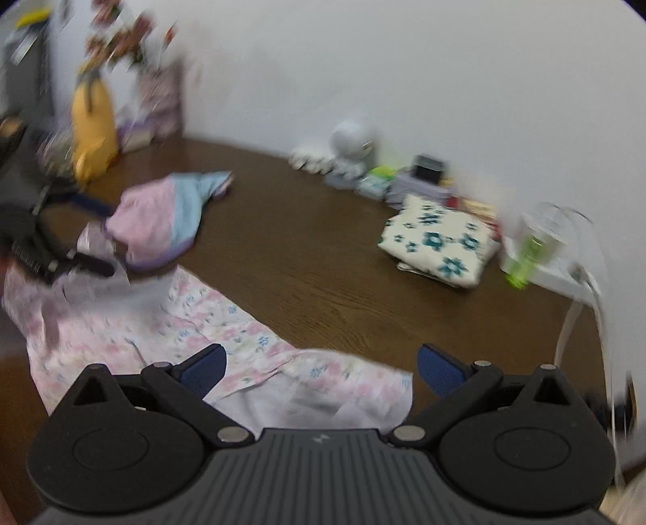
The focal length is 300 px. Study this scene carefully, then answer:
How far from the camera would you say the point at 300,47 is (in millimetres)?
517

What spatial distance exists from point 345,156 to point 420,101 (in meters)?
0.182

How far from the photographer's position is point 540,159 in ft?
1.296

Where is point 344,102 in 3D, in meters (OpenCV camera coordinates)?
(0.042, -0.352, 0.549)

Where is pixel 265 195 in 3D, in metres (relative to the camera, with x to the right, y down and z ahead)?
(-0.107, -0.144, 0.534)

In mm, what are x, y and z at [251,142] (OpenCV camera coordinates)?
(-195, -351, 737)

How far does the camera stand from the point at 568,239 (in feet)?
1.324

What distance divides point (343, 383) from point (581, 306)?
17.35 inches

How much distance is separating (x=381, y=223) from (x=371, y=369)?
28.7 cm

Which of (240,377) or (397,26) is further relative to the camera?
(397,26)

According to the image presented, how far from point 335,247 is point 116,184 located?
21.32 inches

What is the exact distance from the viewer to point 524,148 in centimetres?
40.3

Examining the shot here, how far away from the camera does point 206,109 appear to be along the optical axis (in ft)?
2.473

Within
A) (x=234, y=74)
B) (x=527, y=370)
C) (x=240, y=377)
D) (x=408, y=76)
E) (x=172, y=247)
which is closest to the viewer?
(x=240, y=377)

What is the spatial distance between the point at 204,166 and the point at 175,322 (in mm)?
463

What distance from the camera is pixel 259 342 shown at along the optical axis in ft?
0.911

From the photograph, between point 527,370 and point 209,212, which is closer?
point 527,370

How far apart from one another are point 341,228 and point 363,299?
0.493 feet

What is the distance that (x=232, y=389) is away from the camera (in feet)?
0.795

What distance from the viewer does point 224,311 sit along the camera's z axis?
30.9 cm

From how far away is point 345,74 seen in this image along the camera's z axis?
510 millimetres

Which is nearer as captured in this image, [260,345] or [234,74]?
[260,345]

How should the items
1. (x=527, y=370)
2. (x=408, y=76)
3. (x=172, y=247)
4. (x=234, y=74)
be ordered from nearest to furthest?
(x=527, y=370) < (x=172, y=247) < (x=408, y=76) < (x=234, y=74)
